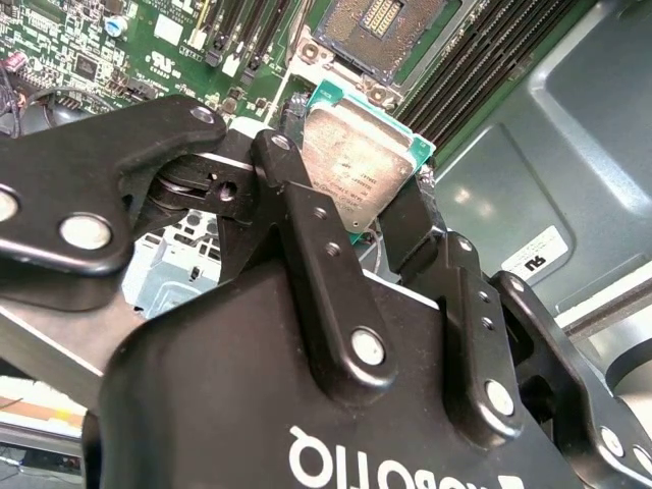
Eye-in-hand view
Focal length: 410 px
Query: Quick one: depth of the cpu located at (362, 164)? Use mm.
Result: 147 millimeters
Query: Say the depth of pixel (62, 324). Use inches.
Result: 2.4 inches
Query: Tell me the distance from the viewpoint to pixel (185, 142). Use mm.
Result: 95 millimeters
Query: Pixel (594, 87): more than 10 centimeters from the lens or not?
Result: yes
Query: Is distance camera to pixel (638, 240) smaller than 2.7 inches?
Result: no
